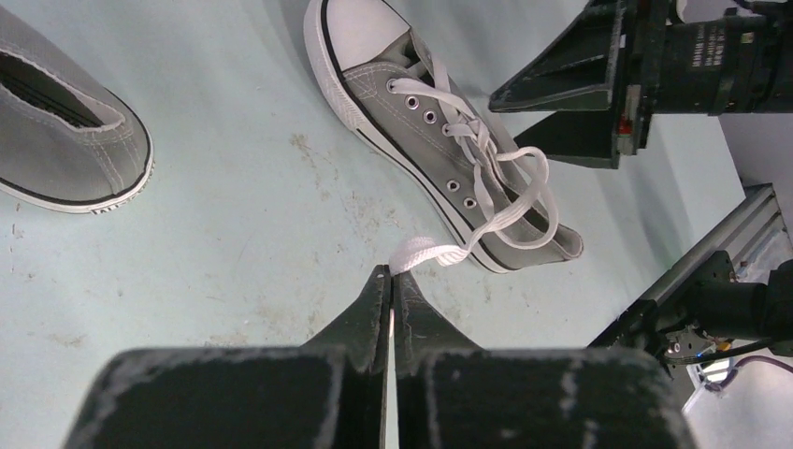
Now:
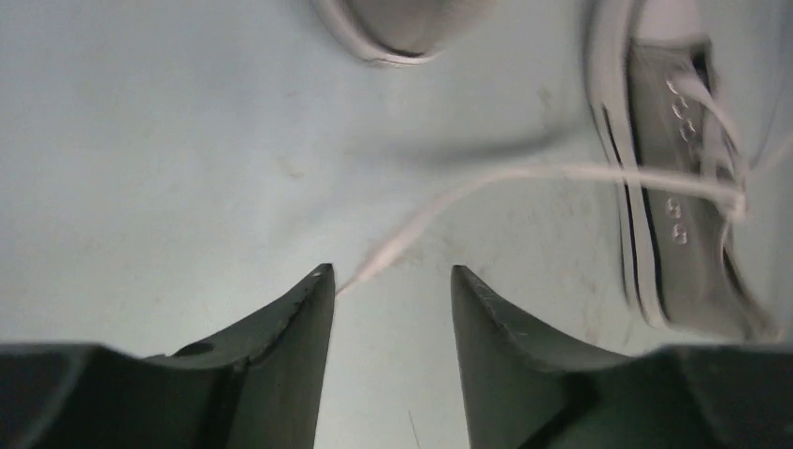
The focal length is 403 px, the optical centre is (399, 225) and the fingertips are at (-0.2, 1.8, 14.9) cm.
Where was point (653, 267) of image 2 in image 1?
[469, 229]
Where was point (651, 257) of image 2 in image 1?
[463, 222]
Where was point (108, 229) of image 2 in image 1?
out of view
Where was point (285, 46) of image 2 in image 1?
out of view
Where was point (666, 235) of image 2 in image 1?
[460, 204]
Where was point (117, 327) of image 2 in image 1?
out of view
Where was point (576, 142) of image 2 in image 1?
[351, 164]
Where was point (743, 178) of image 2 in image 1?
[482, 135]
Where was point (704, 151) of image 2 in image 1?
[451, 124]
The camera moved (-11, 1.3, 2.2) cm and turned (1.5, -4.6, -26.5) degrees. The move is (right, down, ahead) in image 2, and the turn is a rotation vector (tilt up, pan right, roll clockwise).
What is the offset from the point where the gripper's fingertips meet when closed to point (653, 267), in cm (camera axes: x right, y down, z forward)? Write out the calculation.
In image 1: (469, 229)
Lens distortion: small
With the camera's turn undone = (469, 229) rotated by (-1.5, 4.6, 26.5) degrees = (490, 278)
Parallax in x = 490 − 653 = -163 px
Pixels from centre = 490 − 399 = 91 px
Depth = (focal length × move right − pixels from centre × move ahead) / parallax = (403 × (-11) − 91 × 2.2) / (-163) = (-4433 − 200.2) / (-163) = -4633.2 / (-163) = 28.4 cm
Right of the camera ≈ 18.1 cm
Down from the camera ≈ 3.0 cm
Offset = (right, down, depth) − fingertips = (18.1, 3.0, 28.4) − (-0.2, 1.8, 14.9) = (18.3, 1.2, 13.5) cm
Would closing now pinch that exact spot? no
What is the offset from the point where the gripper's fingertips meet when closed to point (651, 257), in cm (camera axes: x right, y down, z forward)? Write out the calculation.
In image 1: (463, 222)
Lens distortion: small
With the camera's turn undone = (463, 222) rotated by (-1.5, 4.6, 26.5) degrees = (488, 269)
Parallax in x = 488 − 651 = -163 px
Pixels from centre = 488 − 399 = 89 px
Depth = (focal length × move right − pixels from centre × move ahead) / parallax = (403 × (-11) − 89 × 2.2) / (-163) = (-4433 − 195.8) / (-163) = -4628.8 / (-163) = 28.4 cm
Right of the camera = (x − centre x) × depth / focal length = (651 − 399) × 28.4 / 403 = 17.8 cm
Down from the camera = (y − centre y) × depth / focal length = (257 − 225) × 28.4 / 403 = 2.3 cm
Offset = (right, down, depth) − fingertips = (17.8, 2.3, 28.4) − (-0.2, 1.8, 14.9) = (18.0, 0.5, 13.5) cm
Would closing now pinch that exact spot? no
